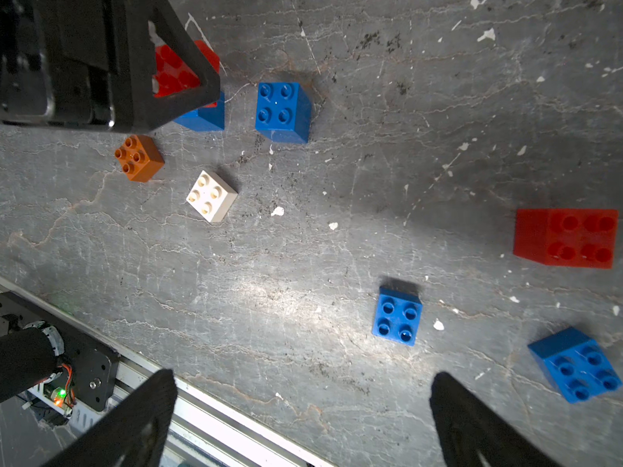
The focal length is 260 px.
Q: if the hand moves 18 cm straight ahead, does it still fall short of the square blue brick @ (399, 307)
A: No.
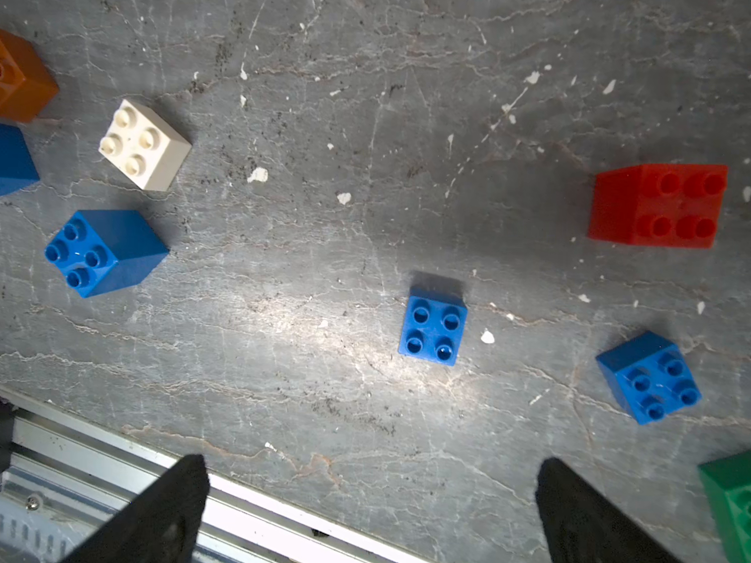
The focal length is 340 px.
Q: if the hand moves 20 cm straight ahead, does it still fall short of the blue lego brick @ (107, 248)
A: No.
